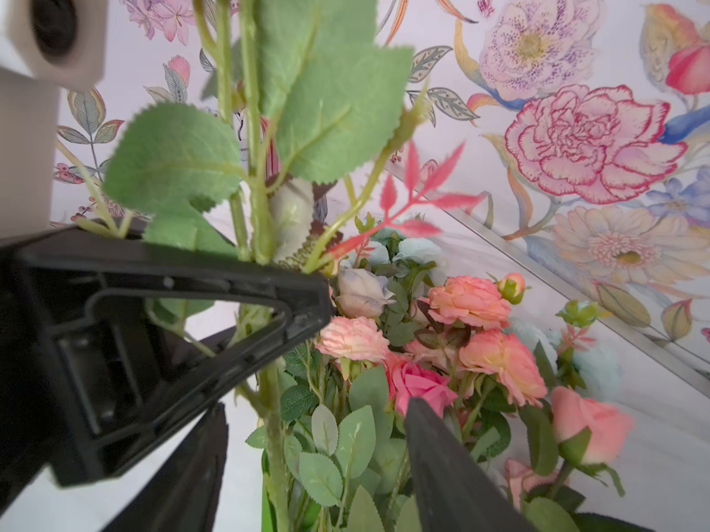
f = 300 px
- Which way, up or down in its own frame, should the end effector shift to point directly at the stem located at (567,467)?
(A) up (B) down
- B
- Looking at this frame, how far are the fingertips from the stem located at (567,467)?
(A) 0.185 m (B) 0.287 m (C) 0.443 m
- B
